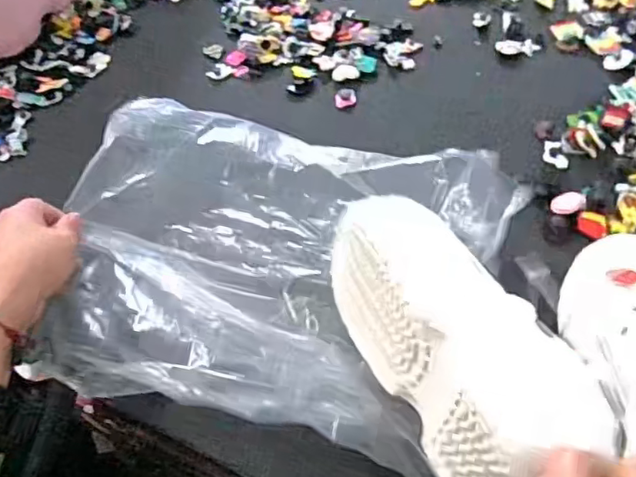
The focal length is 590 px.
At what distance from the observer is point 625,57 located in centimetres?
64.3

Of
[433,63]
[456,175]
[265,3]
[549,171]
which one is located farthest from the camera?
[265,3]

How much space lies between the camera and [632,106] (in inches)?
22.94

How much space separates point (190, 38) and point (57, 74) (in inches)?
6.42

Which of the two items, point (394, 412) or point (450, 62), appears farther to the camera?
point (450, 62)

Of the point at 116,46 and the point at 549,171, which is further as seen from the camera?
the point at 116,46

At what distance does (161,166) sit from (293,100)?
0.658 ft

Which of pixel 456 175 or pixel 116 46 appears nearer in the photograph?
pixel 456 175

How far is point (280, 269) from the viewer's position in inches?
19.79

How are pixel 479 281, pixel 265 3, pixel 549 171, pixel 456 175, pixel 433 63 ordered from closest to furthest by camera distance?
pixel 479 281 < pixel 456 175 < pixel 549 171 < pixel 433 63 < pixel 265 3

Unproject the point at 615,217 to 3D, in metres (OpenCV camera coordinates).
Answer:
(0.253, -0.017, 0.512)

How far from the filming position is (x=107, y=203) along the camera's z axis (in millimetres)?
497

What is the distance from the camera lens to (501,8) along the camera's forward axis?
72.8 cm

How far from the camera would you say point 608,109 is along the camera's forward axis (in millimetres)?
586

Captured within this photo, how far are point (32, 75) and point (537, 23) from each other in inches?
23.29

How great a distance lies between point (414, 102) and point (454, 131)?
6.2 centimetres

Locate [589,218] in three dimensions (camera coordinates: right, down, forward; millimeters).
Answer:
(231, -17, 511)

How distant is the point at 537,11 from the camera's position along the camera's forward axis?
0.720 metres

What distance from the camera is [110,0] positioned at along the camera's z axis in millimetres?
776

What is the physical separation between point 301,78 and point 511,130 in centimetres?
23.3

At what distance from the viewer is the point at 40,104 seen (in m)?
0.666

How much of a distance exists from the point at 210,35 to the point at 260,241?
13.10 inches

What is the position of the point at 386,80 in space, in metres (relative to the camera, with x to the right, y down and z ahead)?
(0.075, -0.174, 0.662)
